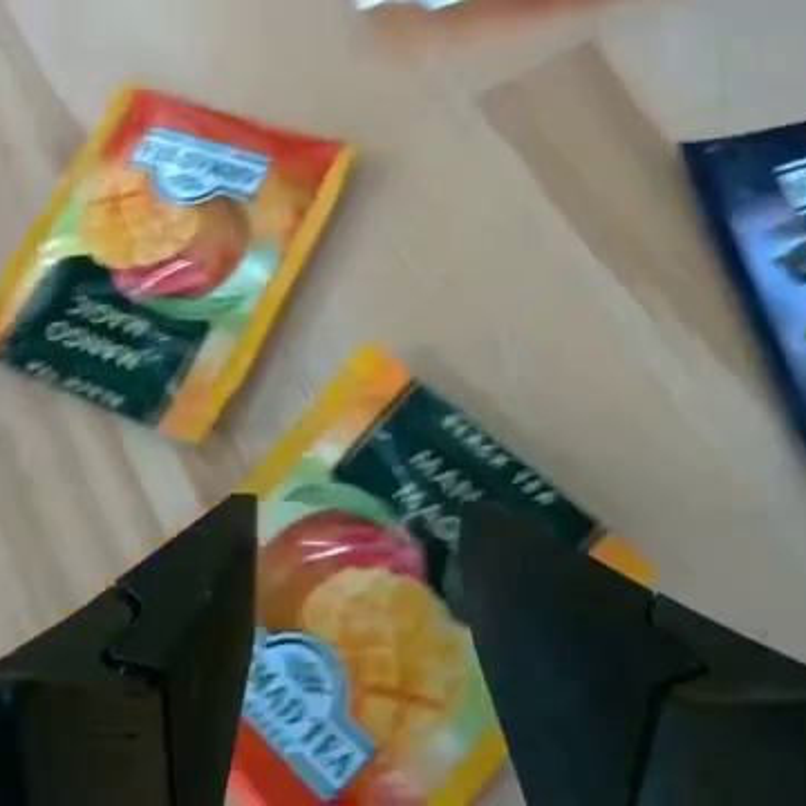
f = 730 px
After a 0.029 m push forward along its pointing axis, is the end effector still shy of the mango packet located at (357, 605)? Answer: No
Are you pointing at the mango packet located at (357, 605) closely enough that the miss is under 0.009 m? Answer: No
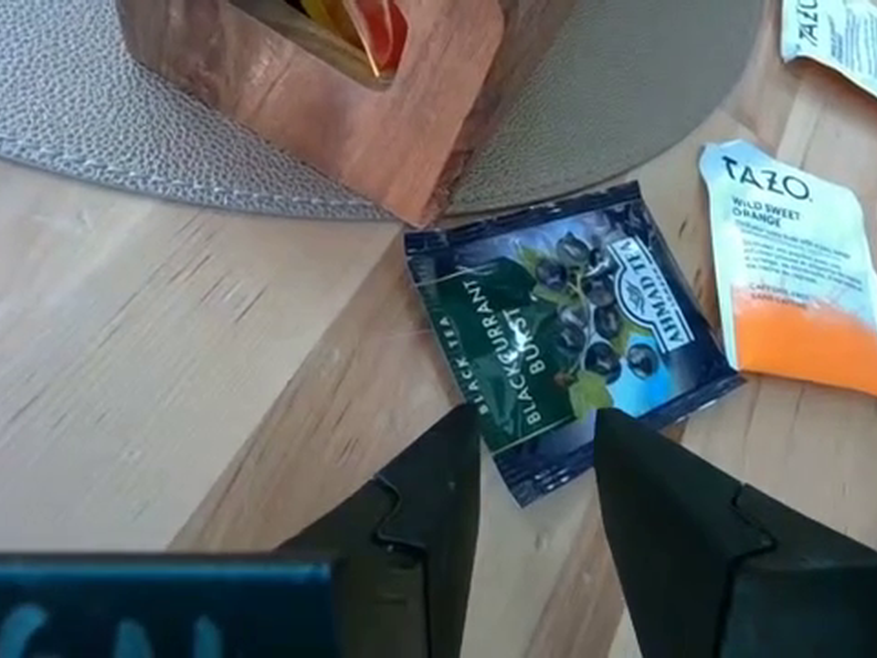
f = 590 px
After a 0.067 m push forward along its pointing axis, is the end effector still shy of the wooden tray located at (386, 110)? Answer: No
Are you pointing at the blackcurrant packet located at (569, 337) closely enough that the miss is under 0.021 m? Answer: Yes
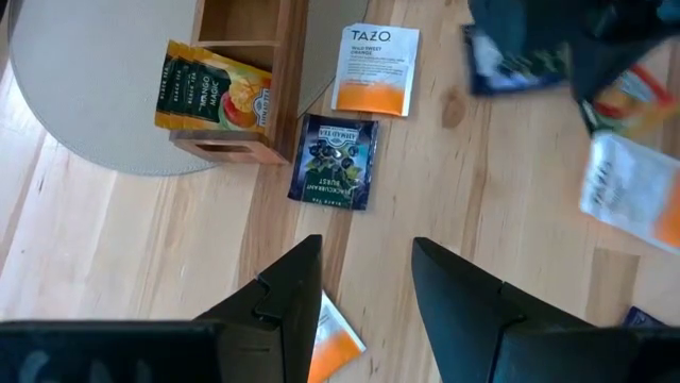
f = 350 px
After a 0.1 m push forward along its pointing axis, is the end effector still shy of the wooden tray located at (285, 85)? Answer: Yes
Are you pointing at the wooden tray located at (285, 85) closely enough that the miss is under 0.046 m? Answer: No
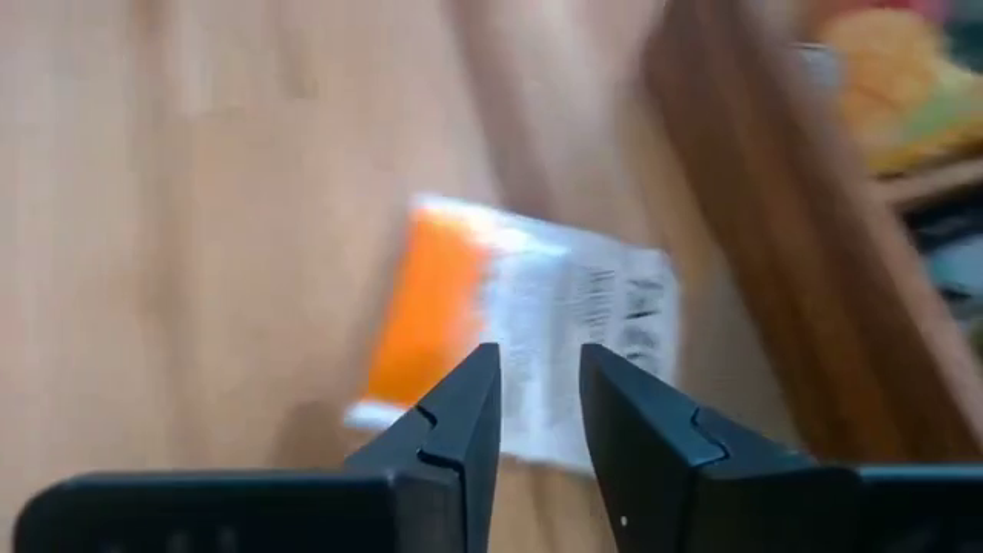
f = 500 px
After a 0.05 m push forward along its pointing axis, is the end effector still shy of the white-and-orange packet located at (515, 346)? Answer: No
